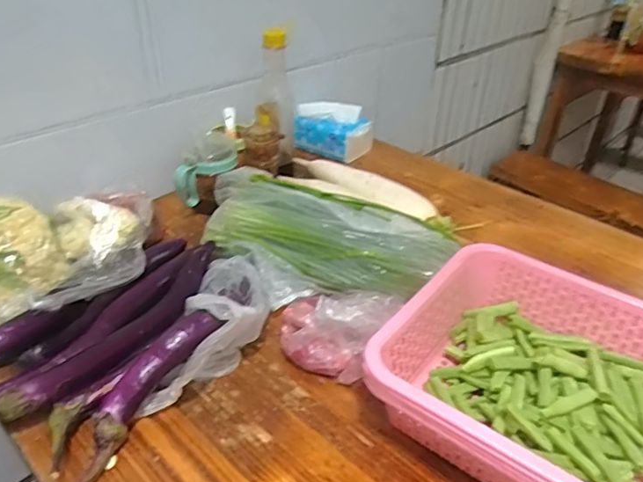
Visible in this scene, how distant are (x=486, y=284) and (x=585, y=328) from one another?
4.22 inches

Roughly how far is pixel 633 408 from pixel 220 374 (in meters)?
0.39

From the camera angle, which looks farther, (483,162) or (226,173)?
(483,162)

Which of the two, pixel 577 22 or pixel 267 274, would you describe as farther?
pixel 577 22

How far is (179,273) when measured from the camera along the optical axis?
0.61 meters

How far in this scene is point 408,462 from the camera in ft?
1.51

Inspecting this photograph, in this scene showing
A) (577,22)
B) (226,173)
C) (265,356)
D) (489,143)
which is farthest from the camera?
(577,22)

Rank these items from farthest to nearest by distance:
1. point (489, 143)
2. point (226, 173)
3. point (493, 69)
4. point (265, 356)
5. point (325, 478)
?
point (489, 143) > point (493, 69) > point (226, 173) > point (265, 356) > point (325, 478)

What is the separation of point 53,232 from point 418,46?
0.94m

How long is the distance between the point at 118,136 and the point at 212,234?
0.26 m

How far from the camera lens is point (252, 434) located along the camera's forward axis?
0.48m

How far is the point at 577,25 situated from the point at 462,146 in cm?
92.6

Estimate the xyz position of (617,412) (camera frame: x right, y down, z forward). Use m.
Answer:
(0.257, 0.149, 0.451)

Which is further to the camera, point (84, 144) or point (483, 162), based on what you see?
point (483, 162)

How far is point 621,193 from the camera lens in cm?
152.5

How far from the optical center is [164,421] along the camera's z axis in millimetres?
490

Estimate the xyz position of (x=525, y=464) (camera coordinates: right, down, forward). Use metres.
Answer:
(0.145, 0.159, 0.369)

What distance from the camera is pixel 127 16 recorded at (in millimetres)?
727

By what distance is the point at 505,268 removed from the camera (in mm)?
582

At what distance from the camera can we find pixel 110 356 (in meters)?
0.51

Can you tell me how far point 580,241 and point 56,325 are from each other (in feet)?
2.31

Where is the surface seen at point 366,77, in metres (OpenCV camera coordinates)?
(0.097, -0.353, 1.124)

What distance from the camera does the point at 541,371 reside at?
48.3cm
